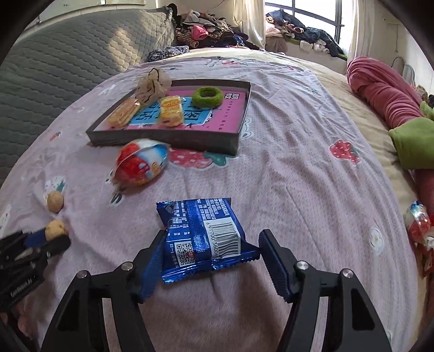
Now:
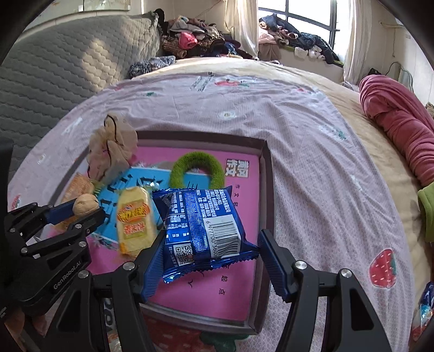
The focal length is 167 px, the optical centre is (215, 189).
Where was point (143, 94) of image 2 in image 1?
[167, 69]
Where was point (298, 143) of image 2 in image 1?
[275, 90]
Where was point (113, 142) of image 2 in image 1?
[157, 81]
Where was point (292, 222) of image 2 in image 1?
[263, 115]
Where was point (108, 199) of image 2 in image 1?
[149, 111]
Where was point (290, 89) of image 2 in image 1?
[282, 68]
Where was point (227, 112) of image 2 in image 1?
[228, 76]
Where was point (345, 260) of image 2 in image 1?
[303, 134]
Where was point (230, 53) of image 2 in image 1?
[238, 44]
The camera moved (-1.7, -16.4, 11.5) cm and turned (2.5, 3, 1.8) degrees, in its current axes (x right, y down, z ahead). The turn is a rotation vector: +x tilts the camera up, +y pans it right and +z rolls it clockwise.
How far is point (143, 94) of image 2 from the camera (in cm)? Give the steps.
Same point in image 1: (167, 69)
Lens distortion: too large to triangulate
Depth: about 41.6 cm
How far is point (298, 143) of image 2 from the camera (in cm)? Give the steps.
Same point in image 1: (275, 90)
Lens distortion: too large to triangulate
Depth: about 25.2 cm
